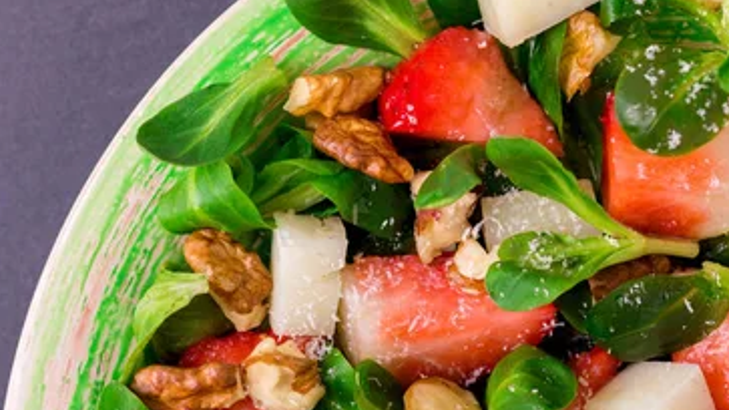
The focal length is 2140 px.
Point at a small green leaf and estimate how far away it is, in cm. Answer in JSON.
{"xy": [663, 312], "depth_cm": 35.6}
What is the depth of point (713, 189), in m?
0.36
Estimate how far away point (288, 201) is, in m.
0.37
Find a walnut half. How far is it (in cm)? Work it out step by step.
Pixel: (187, 394)
Edges: (135, 392), (244, 388)
Size in the image = sqrt((244 - 135)^2 + (392 - 388)^2) = 109 px
Physical size: about 1.9 cm
Distance from the camera = focal length * physical size / size in the image = 2140 * 1.9 / 109 = 37.3 cm
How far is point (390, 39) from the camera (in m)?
0.37
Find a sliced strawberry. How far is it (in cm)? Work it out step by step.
Pixel: (428, 320)
Edges: (340, 304), (539, 342)
Size in the image = sqrt((539 - 340)^2 + (342 - 304)^2) = 203 px
Physical size: about 3.5 cm
Distance from the camera = focal length * physical size / size in the image = 2140 * 3.5 / 203 = 36.9 cm
